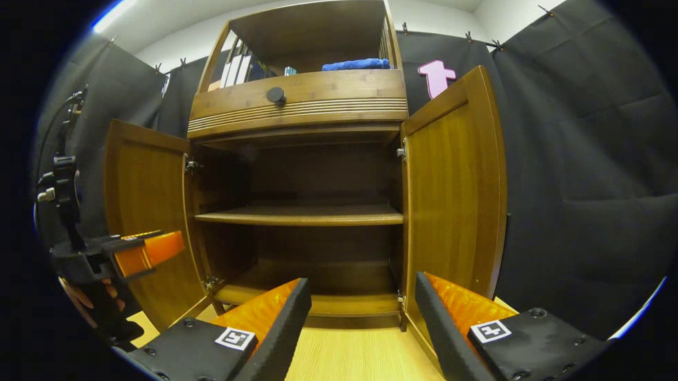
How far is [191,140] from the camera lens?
15.7 centimetres

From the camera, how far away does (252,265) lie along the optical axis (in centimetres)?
26.7

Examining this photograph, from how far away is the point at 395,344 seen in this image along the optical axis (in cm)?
14.5

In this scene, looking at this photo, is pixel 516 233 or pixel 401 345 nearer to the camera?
pixel 401 345

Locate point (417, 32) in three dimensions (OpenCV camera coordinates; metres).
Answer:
(0.157, -0.376, 0.329)

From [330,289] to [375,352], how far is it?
95 millimetres

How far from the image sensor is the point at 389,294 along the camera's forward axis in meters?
0.20

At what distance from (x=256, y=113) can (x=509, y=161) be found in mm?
427

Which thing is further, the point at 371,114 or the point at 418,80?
the point at 418,80

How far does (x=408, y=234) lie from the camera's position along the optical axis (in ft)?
0.48

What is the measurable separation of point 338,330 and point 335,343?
0.069ft

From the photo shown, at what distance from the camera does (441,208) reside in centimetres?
9.8

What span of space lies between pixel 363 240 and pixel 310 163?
0.14m

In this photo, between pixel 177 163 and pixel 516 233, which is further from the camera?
pixel 516 233

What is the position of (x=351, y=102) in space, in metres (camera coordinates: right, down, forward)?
(0.008, -0.074, 0.152)

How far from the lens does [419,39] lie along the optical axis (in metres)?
0.33

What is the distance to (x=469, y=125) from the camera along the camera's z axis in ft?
0.22

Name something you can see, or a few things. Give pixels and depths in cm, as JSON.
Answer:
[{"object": "bare inner shelf", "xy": [299, 215], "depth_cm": 18.4}]
